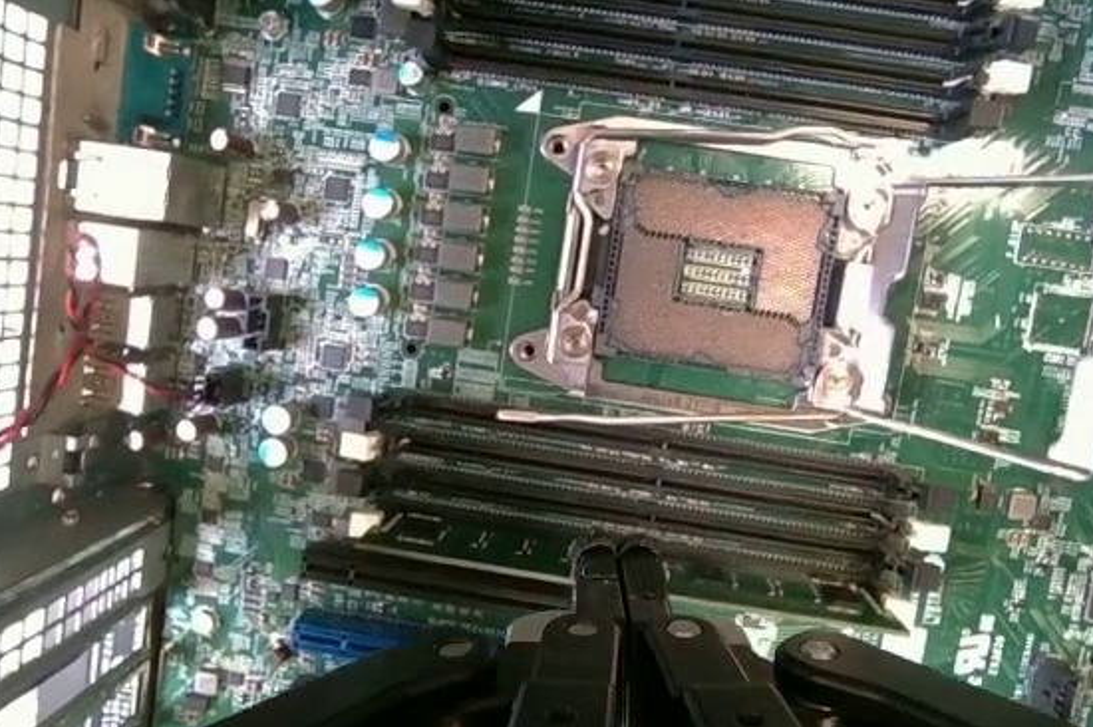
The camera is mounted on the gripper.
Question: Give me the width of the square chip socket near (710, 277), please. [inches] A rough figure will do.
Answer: approximately 2 inches

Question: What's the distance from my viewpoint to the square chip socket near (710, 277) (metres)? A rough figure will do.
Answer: approximately 0.21 metres

